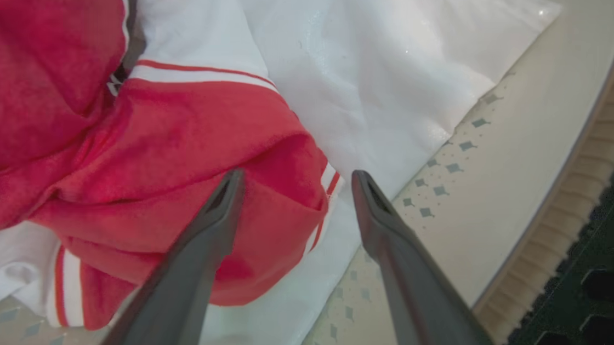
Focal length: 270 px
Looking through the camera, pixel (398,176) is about 15.5 cm away.
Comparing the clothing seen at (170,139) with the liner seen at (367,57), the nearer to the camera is the clothing.
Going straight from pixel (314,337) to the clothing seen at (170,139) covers 12.8 cm.
